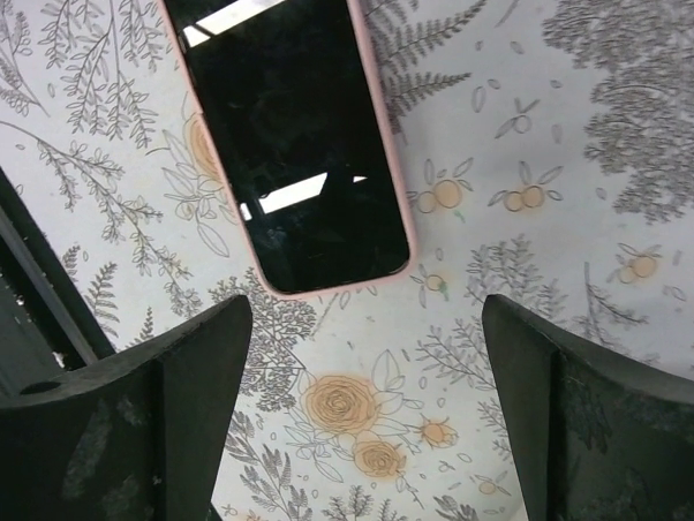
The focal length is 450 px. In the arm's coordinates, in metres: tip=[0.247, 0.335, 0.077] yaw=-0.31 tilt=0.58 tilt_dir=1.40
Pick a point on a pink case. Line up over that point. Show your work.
Pink case: at (404, 210)
Going straight down, the gripper lands at: (375, 259)
Offset right in the image ≈ 0.012 m
Offset up in the image ≈ 0.022 m
Image right, in the arm's axes = (cos(yaw), sin(yaw)) = (cos(-0.31), sin(-0.31)) = (0.952, -0.305)
Image up, in the arm's axes = (-sin(yaw), cos(yaw)) = (0.305, 0.952)
Move = offset right × image right + offset up × image up = 0.012 × (0.952, -0.305) + 0.022 × (0.305, 0.952) = (0.018, 0.017) m
Target = tip + move = (0.247, 0.335) + (0.018, 0.017) = (0.265, 0.352) m
Length of the move = √(0.018² + 0.017²) = 0.025 m
Lined up before moving (within 0.02 m)? 0.025 ≥ 0.02, so no
